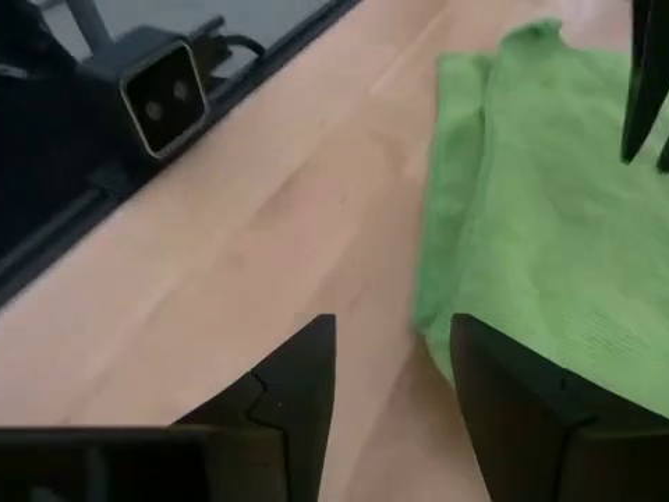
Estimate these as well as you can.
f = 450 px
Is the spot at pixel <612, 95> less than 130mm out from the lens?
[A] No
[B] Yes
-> [A]
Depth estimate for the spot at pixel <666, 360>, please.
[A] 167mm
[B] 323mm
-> [A]
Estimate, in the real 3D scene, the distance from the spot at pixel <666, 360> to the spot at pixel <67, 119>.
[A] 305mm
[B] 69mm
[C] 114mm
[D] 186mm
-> [A]
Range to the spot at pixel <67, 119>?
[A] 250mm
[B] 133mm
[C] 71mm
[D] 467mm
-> [A]
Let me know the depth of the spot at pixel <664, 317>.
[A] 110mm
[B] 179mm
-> [B]
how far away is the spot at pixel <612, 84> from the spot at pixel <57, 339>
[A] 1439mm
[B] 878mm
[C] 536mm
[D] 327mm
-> [D]
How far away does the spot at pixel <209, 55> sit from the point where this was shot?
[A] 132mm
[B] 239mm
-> [B]
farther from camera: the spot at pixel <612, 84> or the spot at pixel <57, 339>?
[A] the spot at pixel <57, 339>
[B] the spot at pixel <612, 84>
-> [B]
